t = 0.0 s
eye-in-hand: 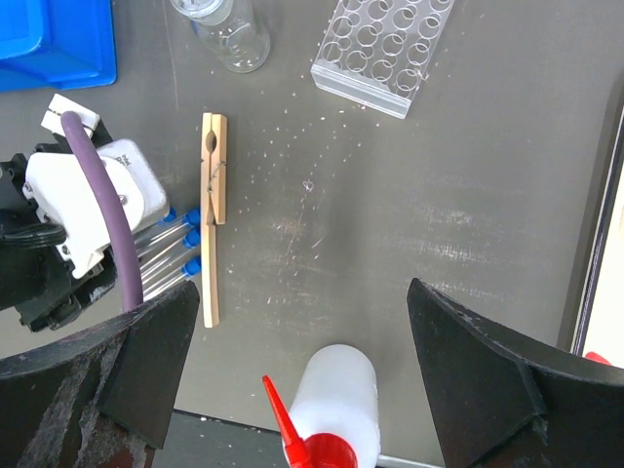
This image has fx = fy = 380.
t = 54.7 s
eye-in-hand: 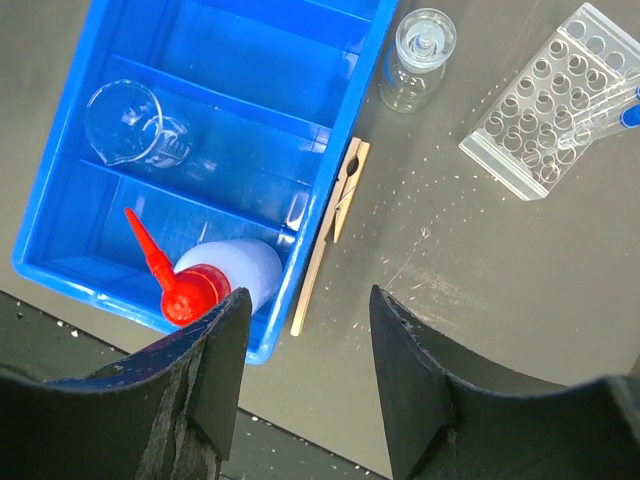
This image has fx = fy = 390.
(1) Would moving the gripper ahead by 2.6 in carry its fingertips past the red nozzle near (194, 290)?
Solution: Yes.
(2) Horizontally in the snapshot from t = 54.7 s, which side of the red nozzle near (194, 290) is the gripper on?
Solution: Right.
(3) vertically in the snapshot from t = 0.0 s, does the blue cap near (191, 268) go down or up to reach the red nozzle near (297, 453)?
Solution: Down.
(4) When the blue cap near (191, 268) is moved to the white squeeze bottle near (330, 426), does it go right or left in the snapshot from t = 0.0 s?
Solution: Right.
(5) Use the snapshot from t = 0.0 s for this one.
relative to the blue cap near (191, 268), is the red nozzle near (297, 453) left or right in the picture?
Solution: Right.
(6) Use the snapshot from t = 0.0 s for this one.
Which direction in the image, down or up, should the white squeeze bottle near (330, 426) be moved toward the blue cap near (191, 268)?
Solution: Up.
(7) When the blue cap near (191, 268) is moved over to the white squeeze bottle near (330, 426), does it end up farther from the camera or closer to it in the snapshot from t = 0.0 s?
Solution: Closer.
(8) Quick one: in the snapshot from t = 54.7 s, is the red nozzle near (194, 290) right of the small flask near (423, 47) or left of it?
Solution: Left.
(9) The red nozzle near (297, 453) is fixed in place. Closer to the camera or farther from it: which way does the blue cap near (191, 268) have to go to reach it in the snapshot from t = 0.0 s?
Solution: Closer.
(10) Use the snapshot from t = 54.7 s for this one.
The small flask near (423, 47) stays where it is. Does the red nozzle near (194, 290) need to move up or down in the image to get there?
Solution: Up.
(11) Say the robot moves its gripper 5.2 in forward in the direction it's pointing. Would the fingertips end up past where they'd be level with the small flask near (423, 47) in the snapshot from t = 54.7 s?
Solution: No.
